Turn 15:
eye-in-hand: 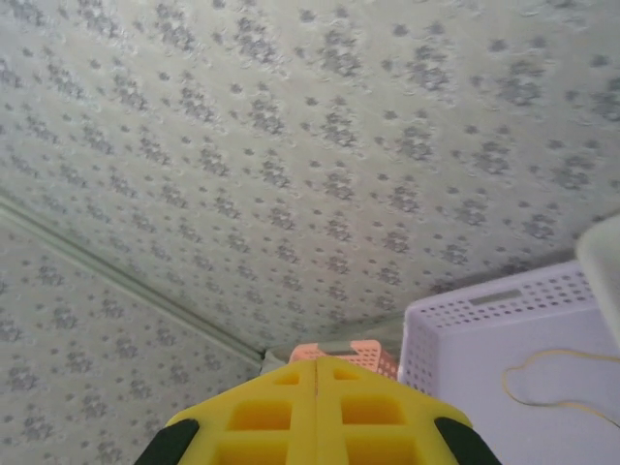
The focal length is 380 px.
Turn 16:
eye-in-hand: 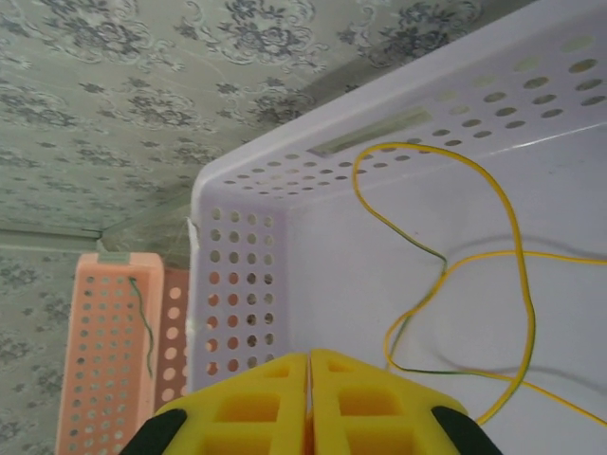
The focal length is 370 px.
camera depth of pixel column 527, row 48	126 millimeters
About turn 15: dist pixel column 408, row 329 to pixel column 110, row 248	592 millimeters
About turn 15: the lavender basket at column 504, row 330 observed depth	528 millimeters
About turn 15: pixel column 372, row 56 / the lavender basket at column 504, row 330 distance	408 millimeters
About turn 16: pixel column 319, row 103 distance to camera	271 millimeters
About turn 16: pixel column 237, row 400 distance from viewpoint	72 millimeters
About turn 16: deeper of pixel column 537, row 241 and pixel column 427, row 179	pixel column 427, row 179
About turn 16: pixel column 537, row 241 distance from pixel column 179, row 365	249 millimeters
